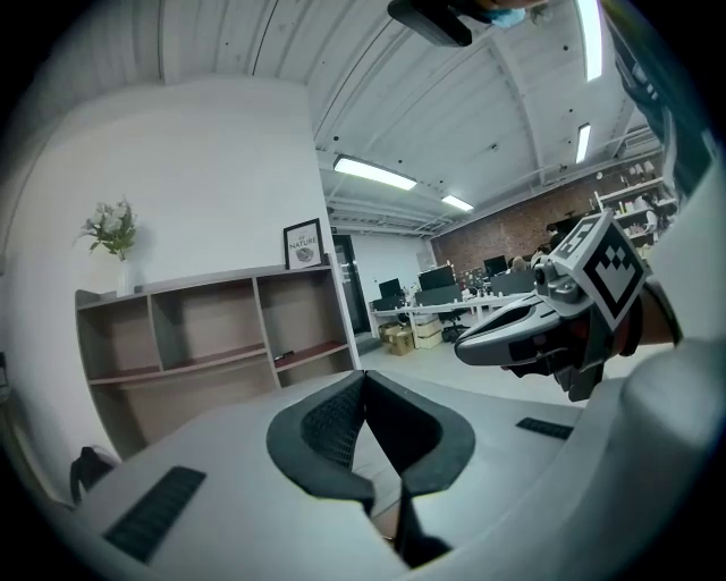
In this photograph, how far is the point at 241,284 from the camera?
45.9 centimetres

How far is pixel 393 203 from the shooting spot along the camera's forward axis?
10.225 feet

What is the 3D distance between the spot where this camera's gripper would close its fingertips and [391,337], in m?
2.92

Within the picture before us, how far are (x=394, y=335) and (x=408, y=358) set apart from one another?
0.45 m

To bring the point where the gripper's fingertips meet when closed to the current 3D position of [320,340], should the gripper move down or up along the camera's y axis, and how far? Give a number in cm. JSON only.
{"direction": "down", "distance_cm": 14.1}

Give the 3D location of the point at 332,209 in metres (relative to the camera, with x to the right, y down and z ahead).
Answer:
(-0.416, -1.177, 2.344)

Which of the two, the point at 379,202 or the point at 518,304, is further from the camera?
the point at 379,202

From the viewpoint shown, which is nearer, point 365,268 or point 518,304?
point 518,304

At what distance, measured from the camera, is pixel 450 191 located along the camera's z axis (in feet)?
9.88

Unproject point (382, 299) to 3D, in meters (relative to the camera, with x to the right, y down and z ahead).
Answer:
(0.428, 0.186, 3.393)

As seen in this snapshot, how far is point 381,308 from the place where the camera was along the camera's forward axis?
3.46m

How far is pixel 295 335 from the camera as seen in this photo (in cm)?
57.8

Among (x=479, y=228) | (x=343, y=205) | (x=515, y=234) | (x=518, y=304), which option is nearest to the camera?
(x=518, y=304)

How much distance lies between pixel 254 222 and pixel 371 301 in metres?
3.35

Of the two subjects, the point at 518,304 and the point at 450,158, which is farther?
the point at 450,158

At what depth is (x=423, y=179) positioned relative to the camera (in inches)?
100.21

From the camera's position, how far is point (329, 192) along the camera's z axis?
2.33 metres

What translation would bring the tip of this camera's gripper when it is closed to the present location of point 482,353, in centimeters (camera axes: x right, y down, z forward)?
(10.4, 0.6, 2.3)

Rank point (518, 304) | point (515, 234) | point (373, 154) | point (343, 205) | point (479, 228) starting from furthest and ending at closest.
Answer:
point (479, 228)
point (515, 234)
point (343, 205)
point (373, 154)
point (518, 304)

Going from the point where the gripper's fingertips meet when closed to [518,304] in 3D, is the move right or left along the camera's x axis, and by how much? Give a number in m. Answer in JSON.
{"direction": "right", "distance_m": 0.159}

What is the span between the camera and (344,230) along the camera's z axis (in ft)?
12.23

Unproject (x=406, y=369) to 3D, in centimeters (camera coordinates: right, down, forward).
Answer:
(63.2, 111.5, 222.2)

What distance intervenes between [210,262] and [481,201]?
5278 mm

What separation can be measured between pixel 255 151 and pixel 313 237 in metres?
0.53

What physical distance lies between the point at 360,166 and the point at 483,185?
10.211 ft

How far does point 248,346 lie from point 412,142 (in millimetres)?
2545

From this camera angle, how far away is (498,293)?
5.489 ft
